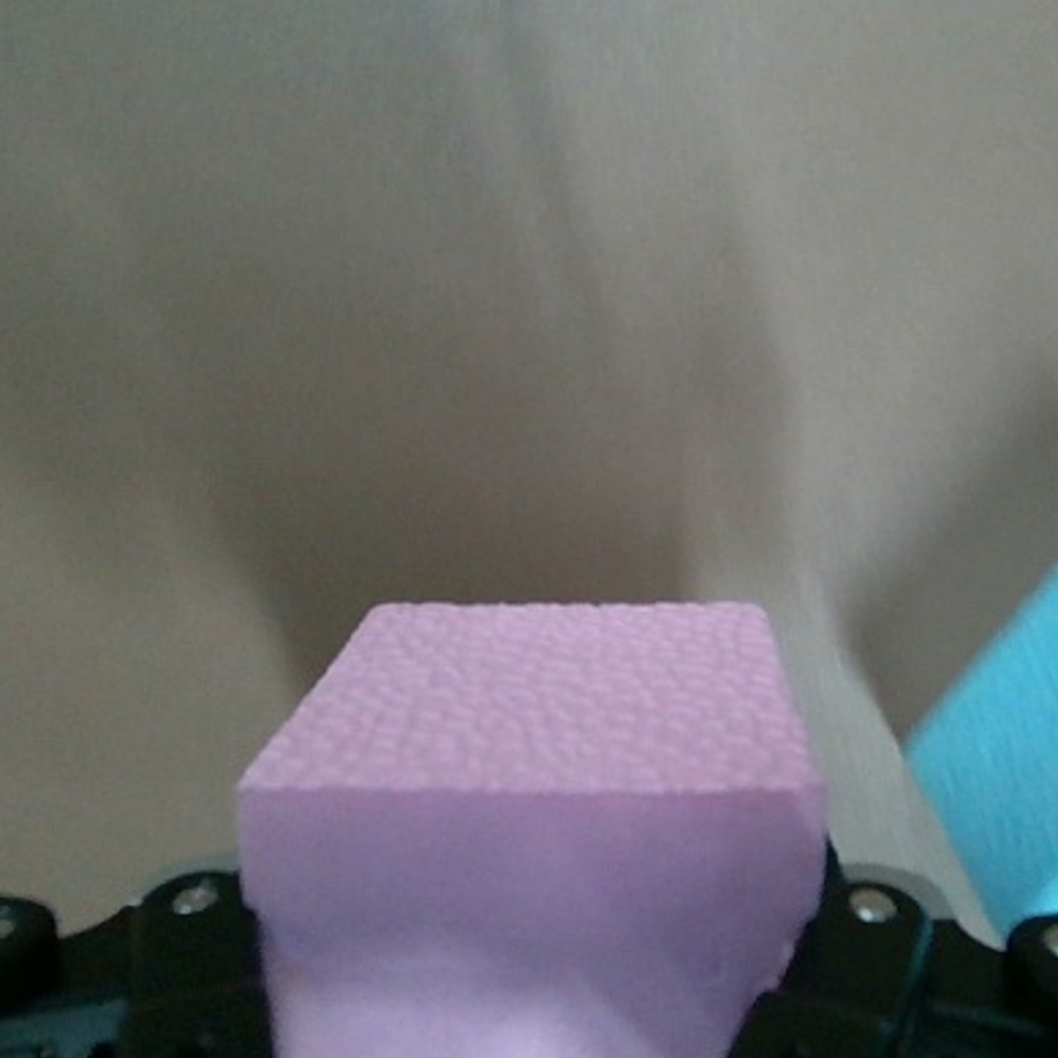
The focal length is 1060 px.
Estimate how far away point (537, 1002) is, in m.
0.111
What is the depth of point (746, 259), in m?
0.183
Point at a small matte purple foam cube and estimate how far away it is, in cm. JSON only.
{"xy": [531, 828], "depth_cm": 10.8}
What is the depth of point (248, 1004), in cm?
9.0
